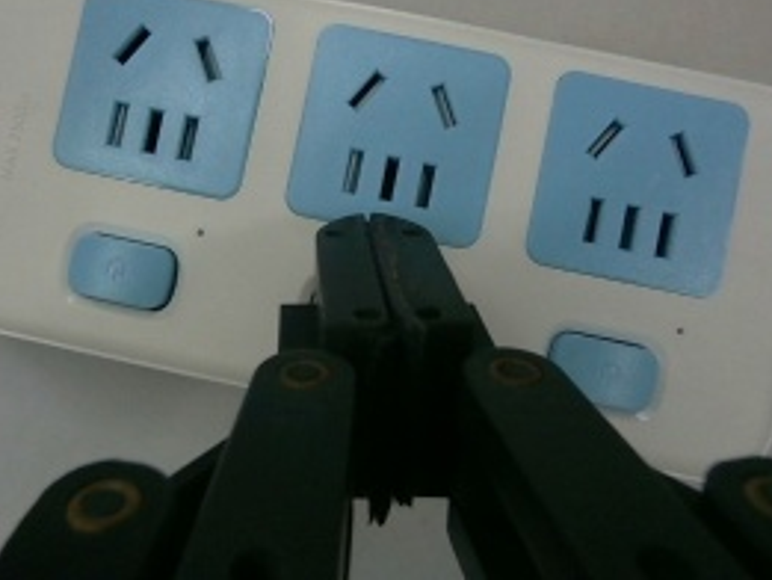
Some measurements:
Is the left half of the image free of the power strip?
A. no
B. yes
Answer: A
Should a person facing the camera turn right to look at the button at (122, 270)?
A. yes
B. no
Answer: A
